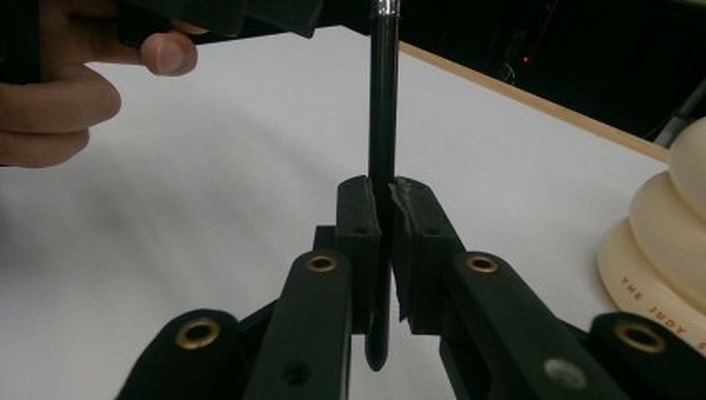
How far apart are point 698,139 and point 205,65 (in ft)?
1.34

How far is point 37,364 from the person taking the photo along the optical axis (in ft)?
0.47

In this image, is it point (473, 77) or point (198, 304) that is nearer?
point (198, 304)

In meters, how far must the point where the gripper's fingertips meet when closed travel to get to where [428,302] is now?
0.04

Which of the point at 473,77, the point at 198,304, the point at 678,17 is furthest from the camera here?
the point at 678,17

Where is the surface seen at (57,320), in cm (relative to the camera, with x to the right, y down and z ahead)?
(-12.9, 5.3, 15.8)

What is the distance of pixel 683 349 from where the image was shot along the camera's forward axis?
5.3 cm

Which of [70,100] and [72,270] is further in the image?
[72,270]

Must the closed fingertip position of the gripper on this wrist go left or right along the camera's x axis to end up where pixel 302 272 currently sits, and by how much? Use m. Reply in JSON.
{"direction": "left", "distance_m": 0.018}

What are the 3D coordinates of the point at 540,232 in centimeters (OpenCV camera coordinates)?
(12.4, 2.2, 23.9)

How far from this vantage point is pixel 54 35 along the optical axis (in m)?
0.16

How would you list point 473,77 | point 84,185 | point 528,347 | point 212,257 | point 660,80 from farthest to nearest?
point 660,80 → point 473,77 → point 84,185 → point 212,257 → point 528,347

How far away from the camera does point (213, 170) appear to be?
253 millimetres

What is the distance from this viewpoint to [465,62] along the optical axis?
1.47 meters

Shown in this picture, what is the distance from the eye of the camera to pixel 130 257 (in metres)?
0.19

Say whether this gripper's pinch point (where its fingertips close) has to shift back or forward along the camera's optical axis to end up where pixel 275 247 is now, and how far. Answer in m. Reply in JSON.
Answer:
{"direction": "forward", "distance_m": 0.092}

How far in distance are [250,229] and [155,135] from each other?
0.13 m

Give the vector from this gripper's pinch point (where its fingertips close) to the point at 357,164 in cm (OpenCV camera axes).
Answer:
(-0.5, -3.4, 16.6)

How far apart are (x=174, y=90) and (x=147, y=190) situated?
15.1 cm

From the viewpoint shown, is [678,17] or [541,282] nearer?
[541,282]

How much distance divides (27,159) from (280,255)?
118 mm

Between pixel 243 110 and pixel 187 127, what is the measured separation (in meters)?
0.05

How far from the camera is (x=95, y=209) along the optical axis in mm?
212

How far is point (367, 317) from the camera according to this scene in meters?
0.08

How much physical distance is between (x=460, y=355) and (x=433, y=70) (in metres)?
0.45

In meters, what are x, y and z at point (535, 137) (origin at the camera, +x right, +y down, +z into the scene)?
(0.176, -0.060, 0.347)

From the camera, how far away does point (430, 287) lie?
0.256 feet
